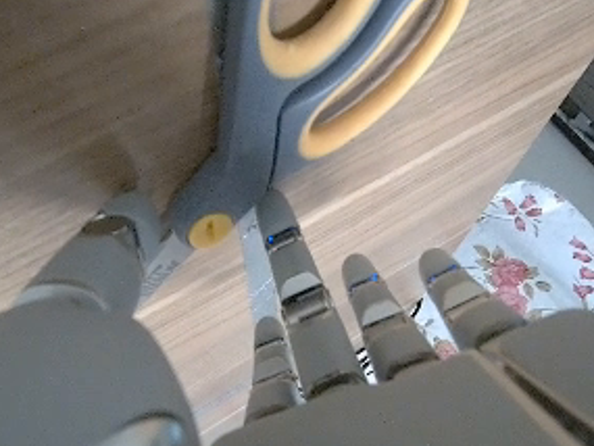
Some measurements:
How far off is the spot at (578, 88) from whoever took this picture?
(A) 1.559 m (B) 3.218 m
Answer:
A
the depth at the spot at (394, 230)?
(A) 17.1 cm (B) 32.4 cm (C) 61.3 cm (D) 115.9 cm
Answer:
B
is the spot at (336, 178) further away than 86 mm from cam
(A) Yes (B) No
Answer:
A
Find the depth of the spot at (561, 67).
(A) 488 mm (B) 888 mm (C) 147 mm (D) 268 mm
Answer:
D
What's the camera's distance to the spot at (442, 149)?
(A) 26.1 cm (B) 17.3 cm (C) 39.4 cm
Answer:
A
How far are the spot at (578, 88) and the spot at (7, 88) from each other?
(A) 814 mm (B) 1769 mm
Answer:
B
